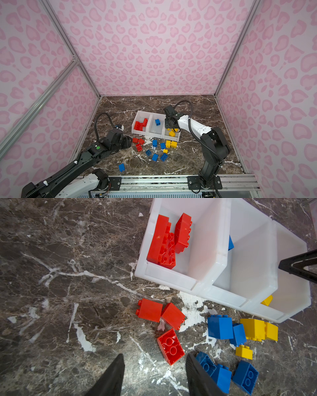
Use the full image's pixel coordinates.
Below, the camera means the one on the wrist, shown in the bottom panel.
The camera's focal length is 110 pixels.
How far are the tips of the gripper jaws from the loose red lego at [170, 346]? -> 10.9 centimeters
